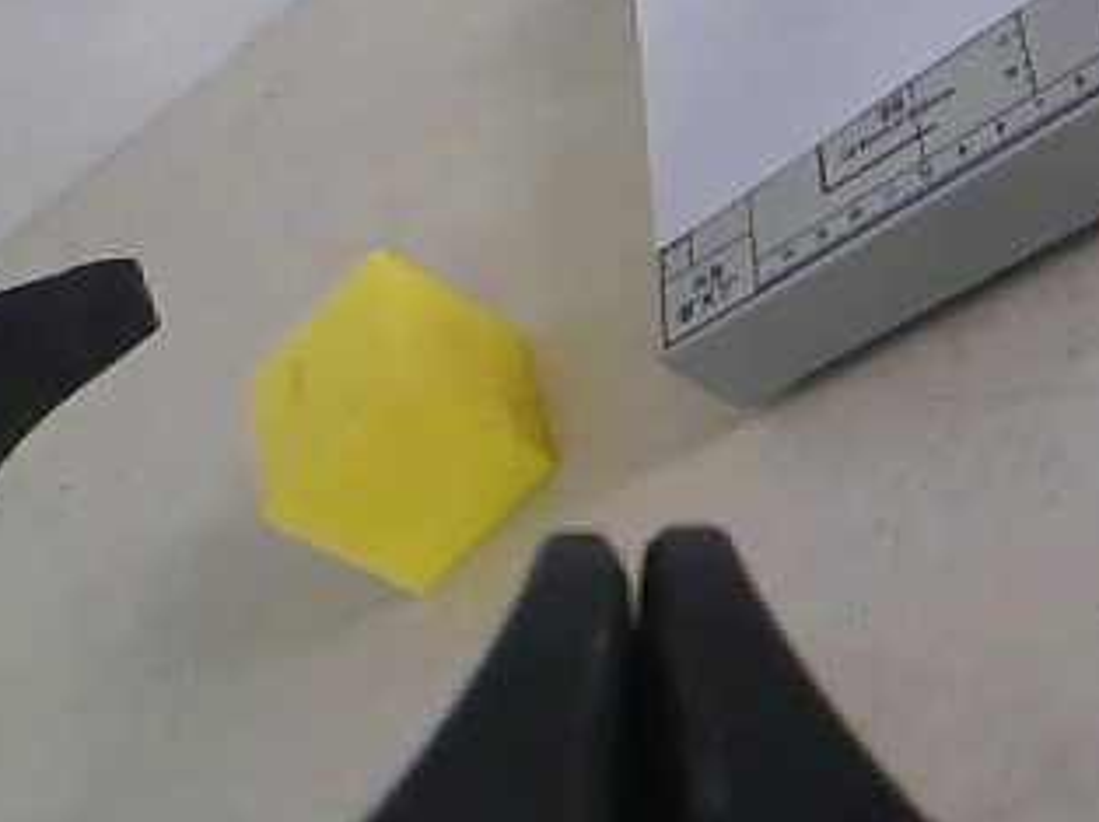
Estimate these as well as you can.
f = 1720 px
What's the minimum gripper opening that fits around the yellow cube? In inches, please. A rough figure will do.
3 inches
